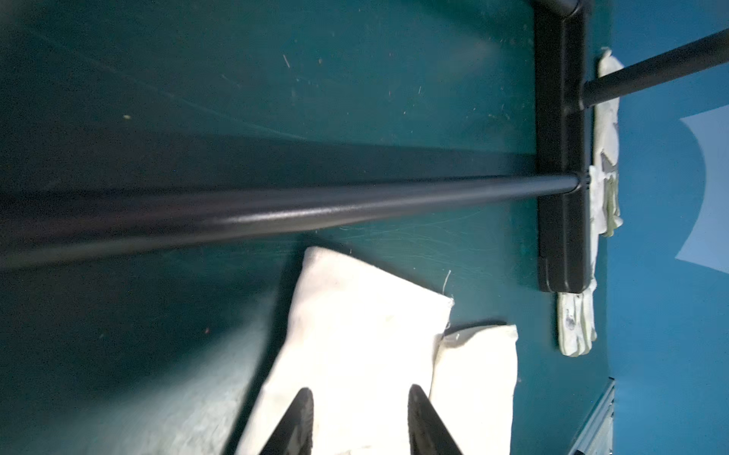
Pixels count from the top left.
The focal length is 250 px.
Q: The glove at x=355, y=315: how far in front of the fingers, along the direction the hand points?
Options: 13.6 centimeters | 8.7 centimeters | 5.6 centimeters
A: 5.6 centimeters
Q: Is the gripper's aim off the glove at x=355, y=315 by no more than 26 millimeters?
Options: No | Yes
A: Yes
